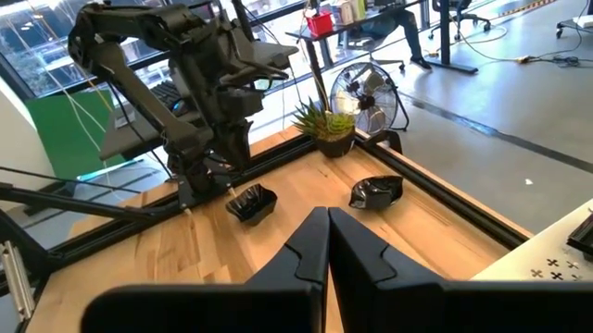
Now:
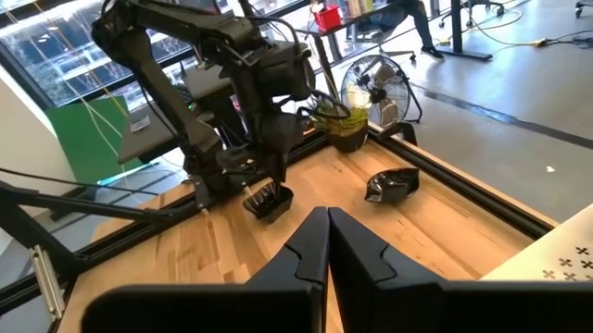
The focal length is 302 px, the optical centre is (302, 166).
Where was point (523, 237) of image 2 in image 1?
[499, 247]
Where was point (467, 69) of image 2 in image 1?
[453, 81]
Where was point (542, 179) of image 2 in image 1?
[521, 192]
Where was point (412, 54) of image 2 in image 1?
[402, 63]
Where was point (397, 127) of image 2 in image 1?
[384, 134]
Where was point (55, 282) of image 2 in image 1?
[25, 280]
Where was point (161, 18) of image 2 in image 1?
moved
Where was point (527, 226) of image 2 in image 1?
[504, 236]
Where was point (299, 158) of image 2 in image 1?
[285, 162]
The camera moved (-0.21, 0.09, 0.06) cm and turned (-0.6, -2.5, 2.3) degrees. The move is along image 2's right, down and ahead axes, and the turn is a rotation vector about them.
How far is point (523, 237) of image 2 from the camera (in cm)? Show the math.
Match in image 1: (499, 247)
Lens distortion: small
Without the rotation = (499, 247) rotated by (0.6, 2.5, -2.3) degrees = (521, 238)
Parallax in x = 521 - 523 = -2 px, too small to triangulate
Depth by eye ≈ 39.2 cm
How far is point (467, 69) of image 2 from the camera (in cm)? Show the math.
Match in image 1: (453, 81)
Lens distortion: small
Without the rotation = (453, 81) rotated by (0.6, 2.5, -2.3) degrees = (467, 69)
Parallax in x = 467 - 467 = 0 px, too small to triangulate
Depth by eye ≈ 274.4 cm
